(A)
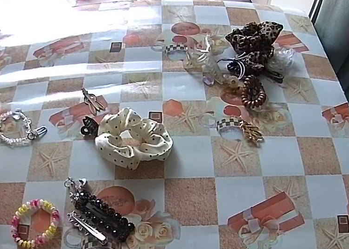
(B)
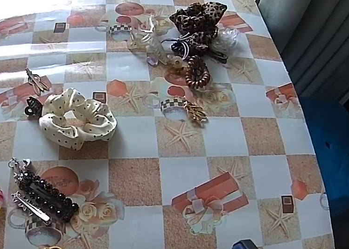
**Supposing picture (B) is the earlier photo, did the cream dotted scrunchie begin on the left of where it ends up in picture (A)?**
yes

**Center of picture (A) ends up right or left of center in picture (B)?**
left

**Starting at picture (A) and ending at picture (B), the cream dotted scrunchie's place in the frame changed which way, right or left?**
left

